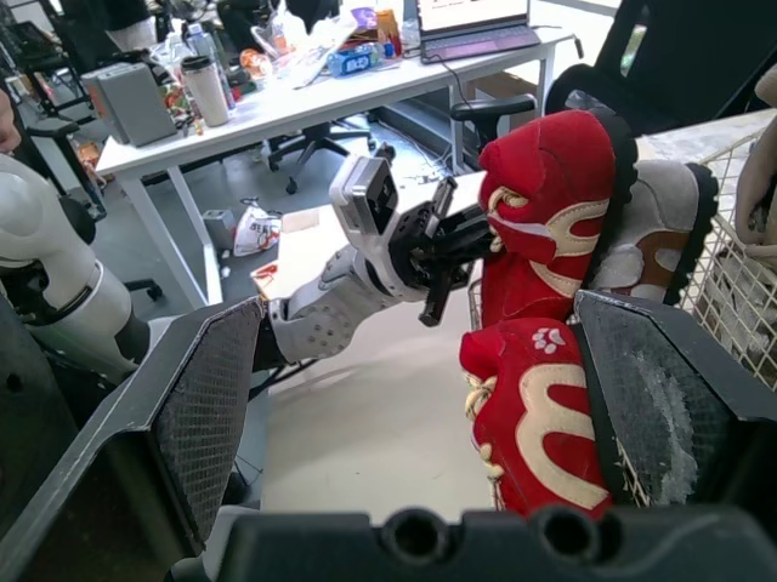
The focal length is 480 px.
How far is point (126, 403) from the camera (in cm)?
6.4
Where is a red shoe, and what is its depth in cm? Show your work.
Pixel: (527, 403)
Opposite edges: (474, 436), (589, 411)
Apparent size = √((589 − 474)² + (436 − 411)²) = 118 px
Physical size ≈ 5.8 cm
Depth = focal length × physical size ÷ apparent size = 480 × 5.8 ÷ 118 = 23.6 cm
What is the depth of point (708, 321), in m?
0.289
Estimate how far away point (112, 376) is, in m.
0.351
